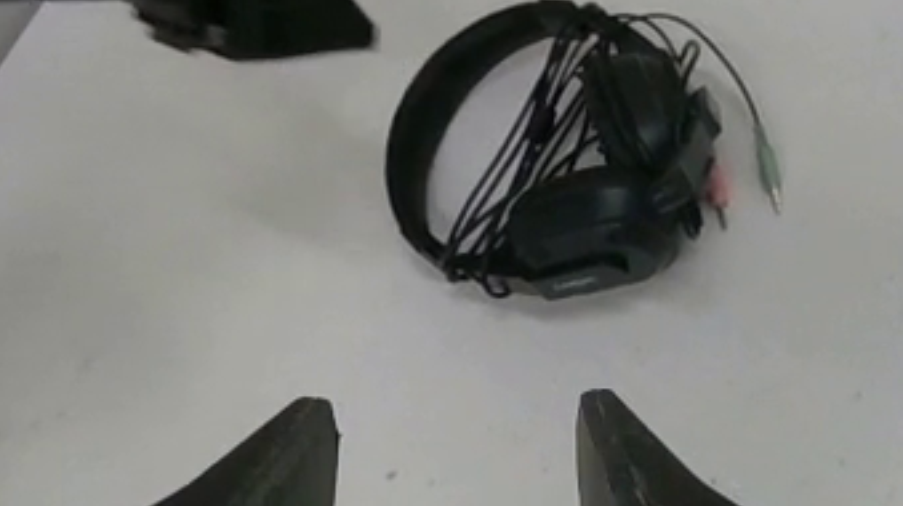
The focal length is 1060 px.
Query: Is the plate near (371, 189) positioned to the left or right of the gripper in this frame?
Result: No plate visible.
